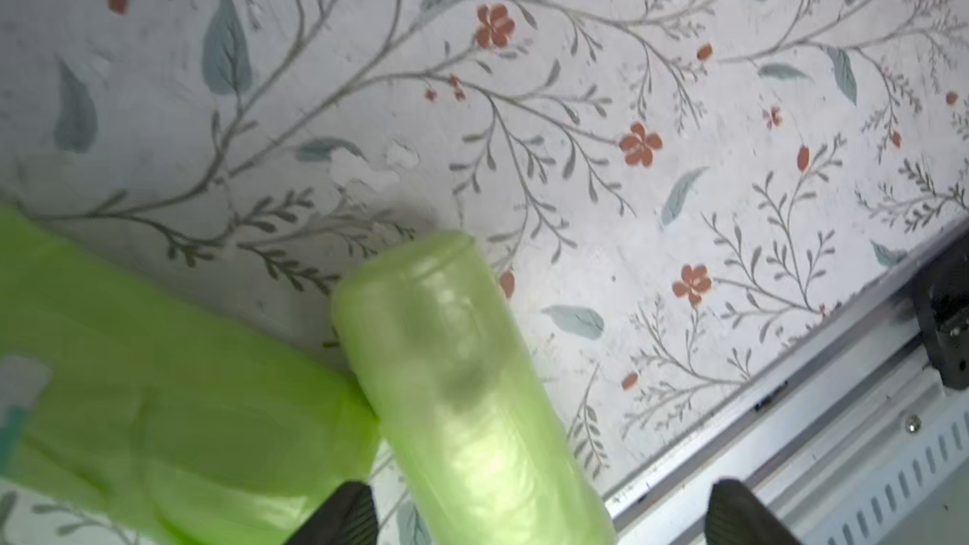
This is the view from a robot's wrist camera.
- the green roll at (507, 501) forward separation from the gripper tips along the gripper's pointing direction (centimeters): 3.3
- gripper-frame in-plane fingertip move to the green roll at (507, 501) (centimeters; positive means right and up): -1.4, -4.5
